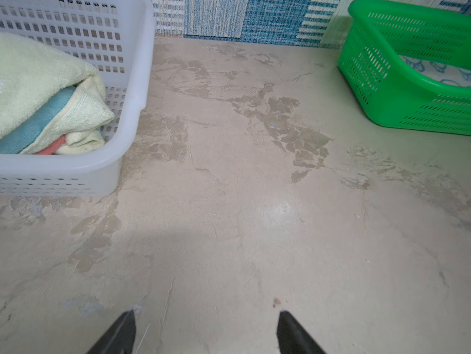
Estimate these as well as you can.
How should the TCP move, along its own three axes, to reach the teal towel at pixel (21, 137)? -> 16.4 cm left / 3.6 cm up / 12.6 cm forward
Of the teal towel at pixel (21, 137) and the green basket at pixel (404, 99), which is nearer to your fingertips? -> The teal towel
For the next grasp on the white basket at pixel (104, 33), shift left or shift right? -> Left
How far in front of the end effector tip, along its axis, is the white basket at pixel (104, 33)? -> About 28.4 cm
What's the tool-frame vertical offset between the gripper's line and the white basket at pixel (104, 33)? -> 12.8 cm up
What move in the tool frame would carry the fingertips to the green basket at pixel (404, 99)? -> 30.2 cm right / 4.9 cm up / 26.8 cm forward
